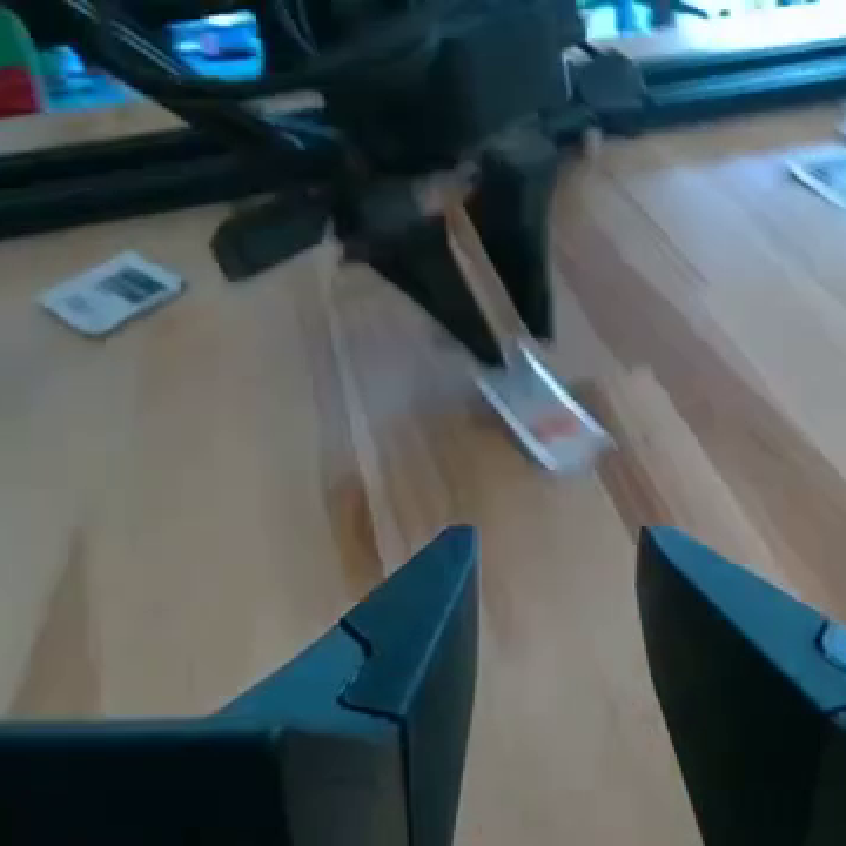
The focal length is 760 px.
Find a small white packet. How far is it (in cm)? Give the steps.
Location: (123, 285)
Opposite edges: (62, 318), (163, 268)
Size in pixels = sqrt((163 - 62)^2 + (318 - 268)^2) = 113 px
Real size ≈ 5.5 cm
Distance = focal length * real size / size in pixels = 760 * 5.5 / 113 = 37.0 cm
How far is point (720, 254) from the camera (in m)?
0.399
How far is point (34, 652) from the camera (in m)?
0.245
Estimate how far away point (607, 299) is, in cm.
37.3
